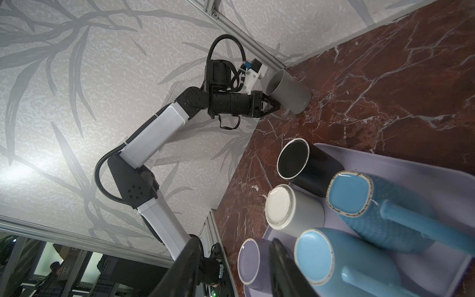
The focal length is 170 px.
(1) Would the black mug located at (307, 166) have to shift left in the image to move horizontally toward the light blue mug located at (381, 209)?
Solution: No.
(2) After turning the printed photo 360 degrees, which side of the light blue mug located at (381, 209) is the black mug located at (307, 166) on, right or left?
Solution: Left.
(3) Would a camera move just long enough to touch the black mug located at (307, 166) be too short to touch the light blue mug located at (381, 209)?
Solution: No.
